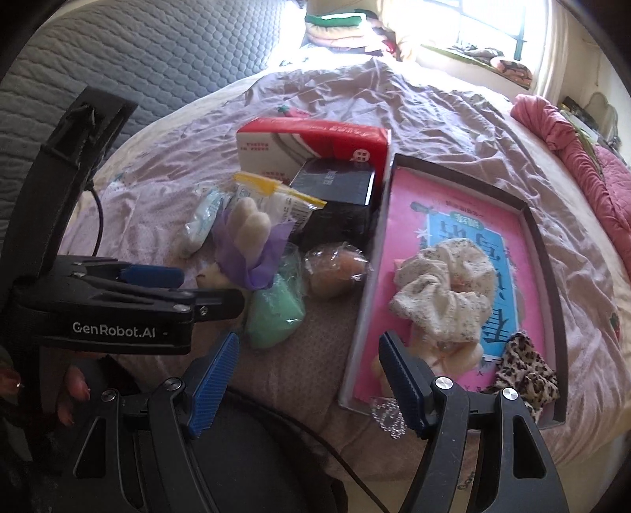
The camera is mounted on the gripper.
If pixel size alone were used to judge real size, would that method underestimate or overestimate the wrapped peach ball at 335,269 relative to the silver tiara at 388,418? Underestimate
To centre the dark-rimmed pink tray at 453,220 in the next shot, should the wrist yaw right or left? Right
